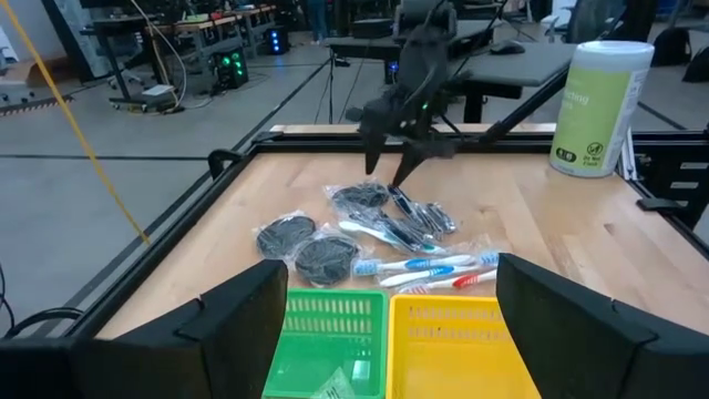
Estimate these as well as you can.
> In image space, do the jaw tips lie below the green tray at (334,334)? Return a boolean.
false
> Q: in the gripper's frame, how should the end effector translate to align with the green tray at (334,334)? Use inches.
1.4 inches to the left, 8.0 inches down
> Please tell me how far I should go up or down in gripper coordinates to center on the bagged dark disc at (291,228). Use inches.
6.5 inches down
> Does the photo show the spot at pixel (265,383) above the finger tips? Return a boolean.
false
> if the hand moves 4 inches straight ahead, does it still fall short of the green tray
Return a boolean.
true
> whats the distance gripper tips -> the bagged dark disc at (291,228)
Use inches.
17.5 inches
